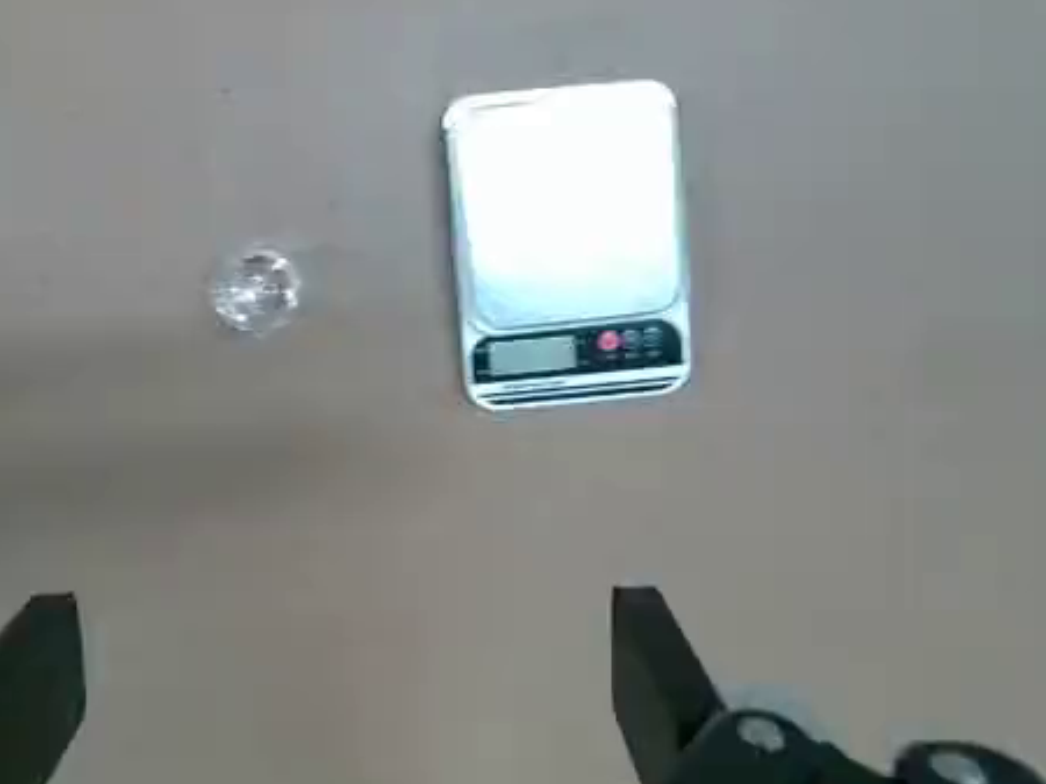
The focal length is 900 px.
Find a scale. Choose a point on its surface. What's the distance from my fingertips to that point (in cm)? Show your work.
Where the fingertips would meet: at (355, 594), depth ≈ 15.6 cm
Scale: at (566, 175), depth ≈ 56.0 cm
Forward = object depth - fingertip depth = 56.0 - 15.6 = 40.4 cm
Right of the fingertips ≈ 10.8 cm
Down from the fingertips ≈ -11.9 cm
Straight-line distance = √(forward² + right² + down²) = √(40.4² + 10.8² + (-11.9)²) = 43.5 cm
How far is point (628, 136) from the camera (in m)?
0.558
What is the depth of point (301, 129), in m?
0.585
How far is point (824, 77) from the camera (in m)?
0.588
